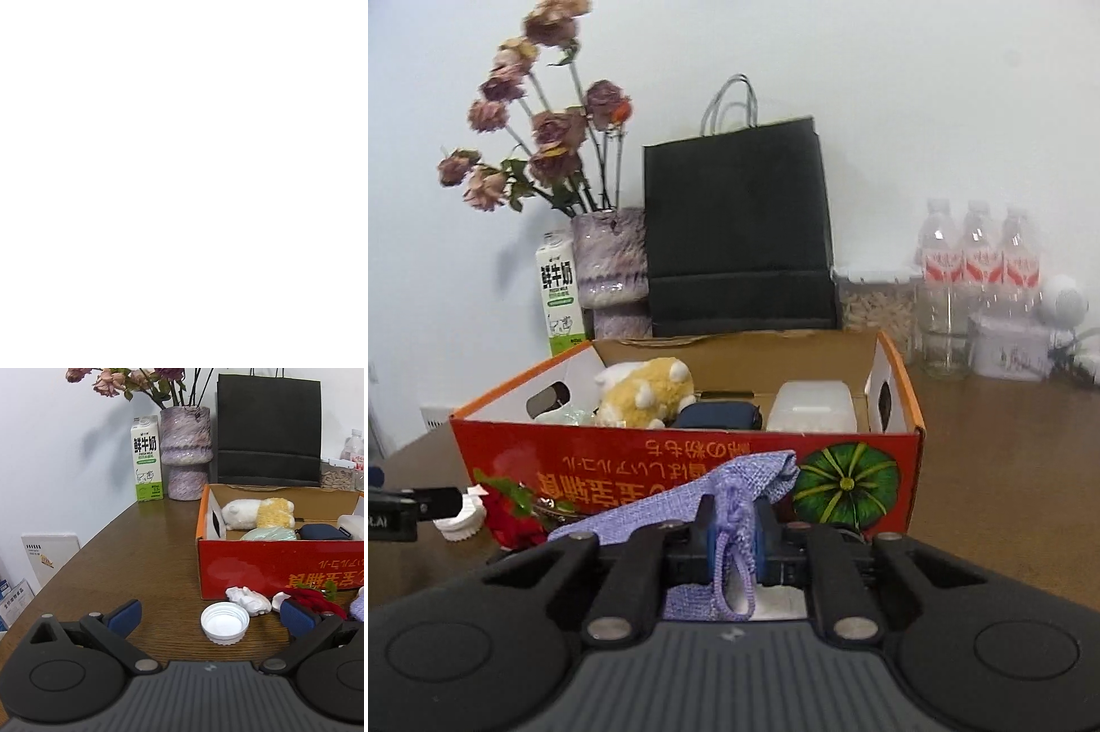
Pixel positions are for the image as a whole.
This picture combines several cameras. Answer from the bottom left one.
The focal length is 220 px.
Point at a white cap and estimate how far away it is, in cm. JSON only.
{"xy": [224, 623], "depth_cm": 18.2}
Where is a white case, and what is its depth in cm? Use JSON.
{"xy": [359, 528], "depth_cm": 28.8}
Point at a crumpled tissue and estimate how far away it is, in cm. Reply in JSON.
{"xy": [248, 600], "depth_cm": 19.4}
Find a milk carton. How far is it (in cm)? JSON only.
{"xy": [147, 459], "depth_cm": 52.6}
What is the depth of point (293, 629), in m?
0.117
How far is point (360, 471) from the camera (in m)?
0.477
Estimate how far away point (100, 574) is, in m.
0.276
